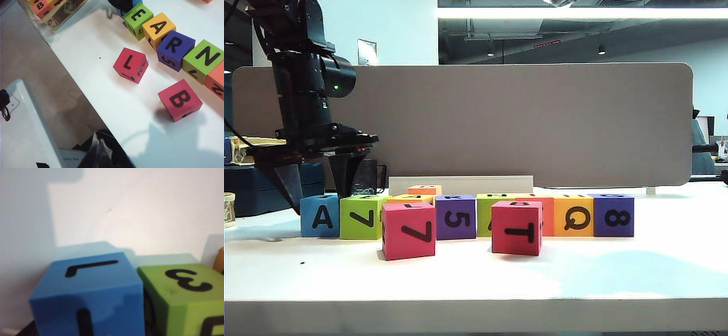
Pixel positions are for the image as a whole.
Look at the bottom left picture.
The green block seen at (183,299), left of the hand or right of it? right
